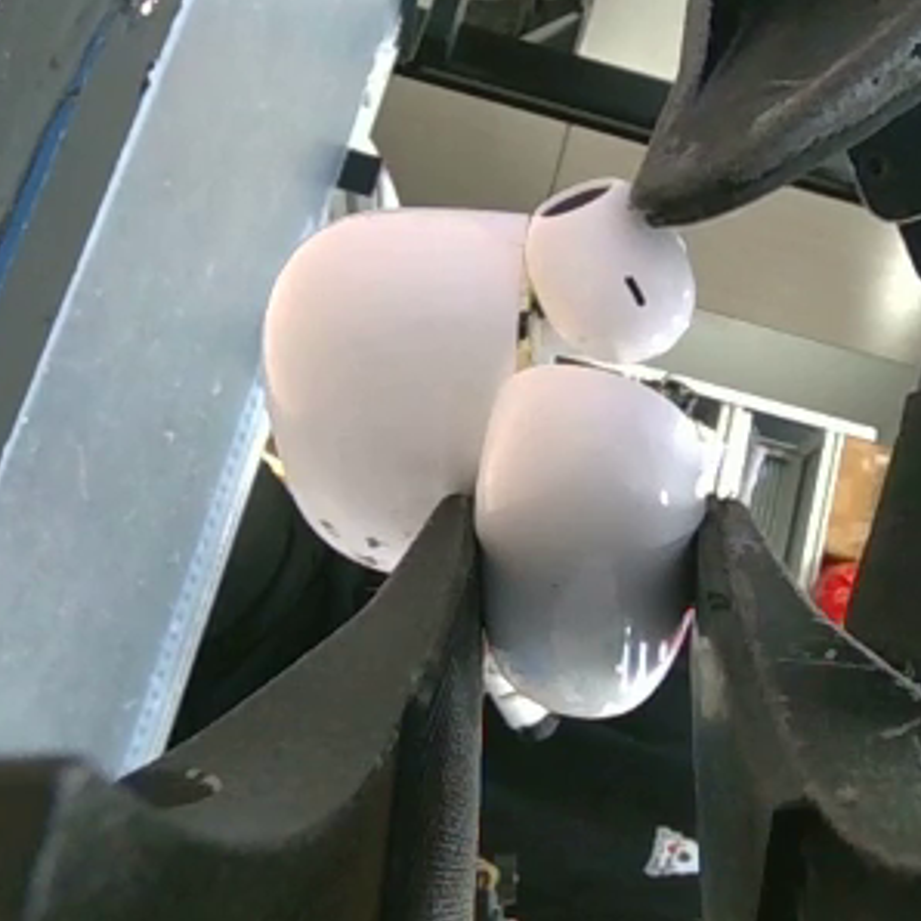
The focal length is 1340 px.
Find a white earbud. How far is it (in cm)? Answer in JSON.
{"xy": [588, 483], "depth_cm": 12.1}
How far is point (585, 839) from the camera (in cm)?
118.3
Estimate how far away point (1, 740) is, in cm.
49.8
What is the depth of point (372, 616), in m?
0.11
